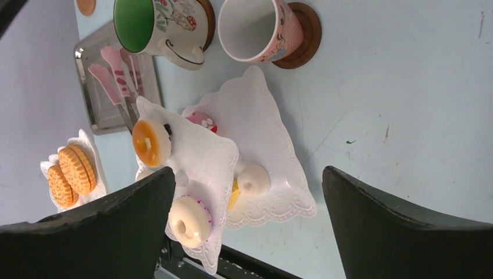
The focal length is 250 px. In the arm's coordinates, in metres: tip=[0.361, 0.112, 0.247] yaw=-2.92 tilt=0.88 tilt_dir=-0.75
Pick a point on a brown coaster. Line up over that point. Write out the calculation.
Brown coaster: at (296, 59)
Where the gripper would land: (348, 124)
Gap right in the image ≈ -0.073 m
Gap up in the image ≈ 0.090 m
Image right, in the arm's axes = (cos(yaw), sin(yaw)) = (cos(-2.92), sin(-2.92)) = (-0.976, -0.220)
Image up, in the arm's axes = (-sin(yaw), cos(yaw)) = (0.220, -0.976)
Move = gap right × image right + gap up × image up = -0.073 × (-0.976, -0.220) + 0.090 × (0.220, -0.976) = (0.091, -0.072) m
Goal = tip + move = (0.361, 0.112) + (0.091, -0.072) = (0.452, 0.040) m
Distance to move = √(0.091² + (-0.072)²) = 0.116 m
Lined up already (within 0.02 m)? 0.116 ≥ 0.02, so no
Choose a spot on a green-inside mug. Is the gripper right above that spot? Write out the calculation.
Green-inside mug: at (161, 27)
Where the gripper would land: (348, 124)
Gap right in the image ≈ -0.233 m
Gap up in the image ≈ 0.136 m
Image right, in the arm's axes = (cos(yaw), sin(yaw)) = (cos(-2.92), sin(-2.92)) = (-0.976, -0.220)
Image up, in the arm's axes = (-sin(yaw), cos(yaw)) = (0.220, -0.976)
Move = gap right × image right + gap up × image up = -0.233 × (-0.976, -0.220) + 0.136 × (0.220, -0.976) = (0.257, -0.081) m
Goal = tip + move = (0.361, 0.112) + (0.257, -0.081) = (0.618, 0.031) m
Distance to move = √(0.257² + (-0.081)²) = 0.269 m
Lined up (within 0.02 m)? 0.269 ≥ 0.02, so no
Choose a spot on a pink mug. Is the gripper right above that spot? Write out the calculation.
Pink mug: at (259, 27)
Where the gripper would land: (348, 124)
Gap right in the image ≈ -0.111 m
Gap up in the image ≈ 0.132 m
Image right, in the arm's axes = (cos(yaw), sin(yaw)) = (cos(-2.92), sin(-2.92)) = (-0.976, -0.220)
Image up, in the arm's axes = (-sin(yaw), cos(yaw)) = (0.220, -0.976)
Move = gap right × image right + gap up × image up = -0.111 × (-0.976, -0.220) + 0.132 × (0.220, -0.976) = (0.137, -0.104) m
Goal = tip + move = (0.361, 0.112) + (0.137, -0.104) = (0.498, 0.008) m
Distance to move = √(0.137² + (-0.104)²) = 0.172 m
Lined up (within 0.02 m)? 0.172 ≥ 0.02, so no
